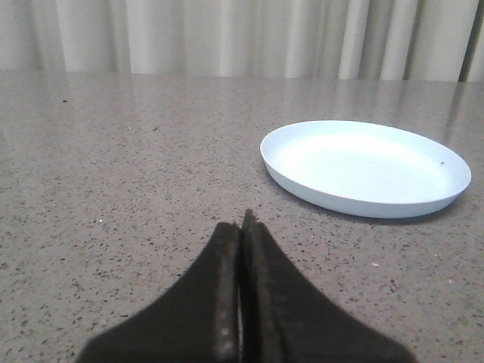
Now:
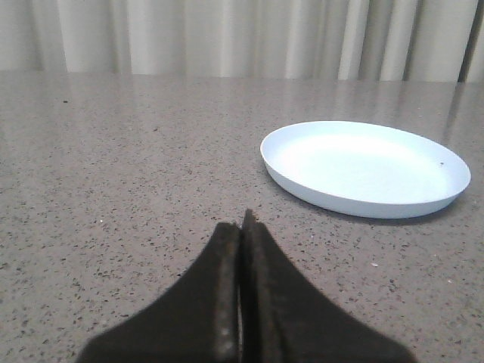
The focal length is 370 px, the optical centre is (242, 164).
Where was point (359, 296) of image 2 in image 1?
[360, 296]
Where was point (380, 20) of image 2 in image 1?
[380, 19]
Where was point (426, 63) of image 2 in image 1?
[427, 62]
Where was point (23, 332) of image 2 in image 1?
[22, 332]
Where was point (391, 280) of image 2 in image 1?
[391, 280]
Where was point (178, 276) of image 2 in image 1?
[178, 276]
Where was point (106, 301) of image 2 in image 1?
[105, 301]
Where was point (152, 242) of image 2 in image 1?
[152, 242]
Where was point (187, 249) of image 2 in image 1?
[186, 249]
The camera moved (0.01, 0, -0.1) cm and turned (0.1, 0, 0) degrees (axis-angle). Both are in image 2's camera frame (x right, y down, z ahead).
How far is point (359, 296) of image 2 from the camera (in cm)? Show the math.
In image 1: (360, 296)
Lens distortion: small
Corrected for the turn = (360, 296) rotated by (-0.1, 0, 0) degrees = (360, 297)
Shift in x = 360 - 359 = 1 px, too small to triangulate
Estimated depth: about 21.2 cm
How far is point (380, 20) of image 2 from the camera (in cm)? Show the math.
In image 1: (380, 19)
Lens distortion: small
Corrected for the turn = (380, 19) rotated by (-0.1, 0, 0) degrees = (380, 20)
Shift in x = 380 - 380 = 0 px, too small to triangulate
Estimated depth: about 72.6 cm
